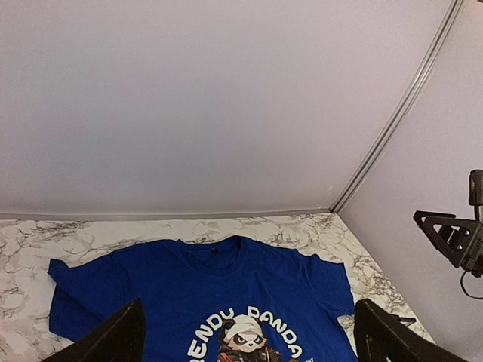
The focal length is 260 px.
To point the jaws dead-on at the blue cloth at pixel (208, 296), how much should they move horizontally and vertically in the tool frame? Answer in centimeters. 7.3cm left / 28.5cm down
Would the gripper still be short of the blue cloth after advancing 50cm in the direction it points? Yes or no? No
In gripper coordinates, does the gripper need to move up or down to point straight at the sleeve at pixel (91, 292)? Down
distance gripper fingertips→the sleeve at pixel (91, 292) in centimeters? Around 36.7cm
